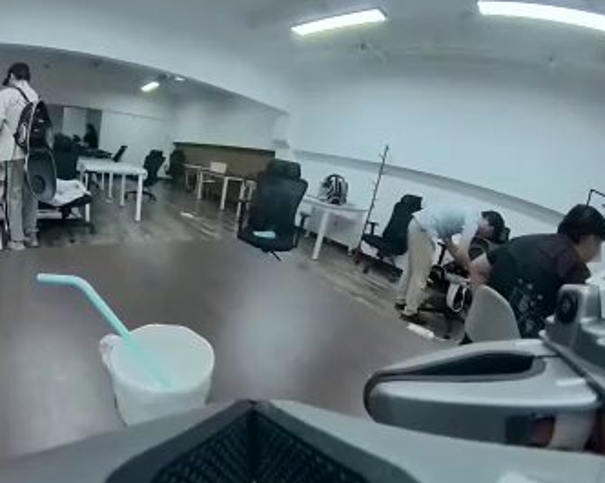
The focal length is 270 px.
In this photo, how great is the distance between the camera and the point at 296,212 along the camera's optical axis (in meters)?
2.61

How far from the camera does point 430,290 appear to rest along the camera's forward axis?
3369 mm

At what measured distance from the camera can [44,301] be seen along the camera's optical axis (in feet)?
1.09

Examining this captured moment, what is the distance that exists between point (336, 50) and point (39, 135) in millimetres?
4133

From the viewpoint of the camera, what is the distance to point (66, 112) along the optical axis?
3.69 meters

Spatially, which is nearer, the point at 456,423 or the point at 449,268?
the point at 456,423

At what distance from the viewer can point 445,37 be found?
2913 millimetres

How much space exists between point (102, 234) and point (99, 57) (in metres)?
2.22

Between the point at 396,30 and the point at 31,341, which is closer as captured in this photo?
the point at 31,341

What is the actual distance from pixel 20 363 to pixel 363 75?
471.8 cm

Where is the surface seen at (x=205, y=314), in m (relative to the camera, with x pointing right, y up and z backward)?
(-0.172, -0.131, -0.459)

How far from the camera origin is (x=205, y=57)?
3441mm

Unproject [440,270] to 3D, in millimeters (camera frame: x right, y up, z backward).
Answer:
(1216, -240, -2369)

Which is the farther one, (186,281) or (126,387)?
(186,281)

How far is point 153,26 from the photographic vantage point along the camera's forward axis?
277.1cm

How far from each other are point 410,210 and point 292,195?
1849 mm

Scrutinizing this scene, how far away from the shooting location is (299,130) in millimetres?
4735

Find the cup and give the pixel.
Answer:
[164,376]
